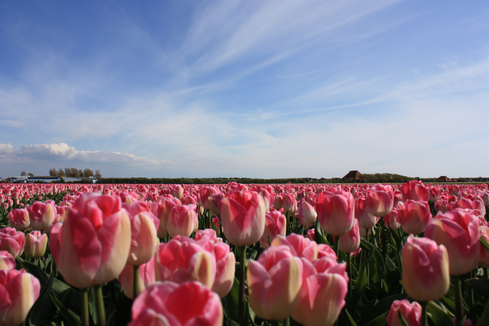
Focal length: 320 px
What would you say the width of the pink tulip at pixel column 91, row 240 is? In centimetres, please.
6.4

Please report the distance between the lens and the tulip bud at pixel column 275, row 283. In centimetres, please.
25.0

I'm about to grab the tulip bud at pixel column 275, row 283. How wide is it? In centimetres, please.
4.2

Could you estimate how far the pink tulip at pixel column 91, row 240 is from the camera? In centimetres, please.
24.9

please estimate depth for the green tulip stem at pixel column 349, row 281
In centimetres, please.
48.3

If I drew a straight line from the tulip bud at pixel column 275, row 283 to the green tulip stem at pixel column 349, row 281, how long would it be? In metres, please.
0.281

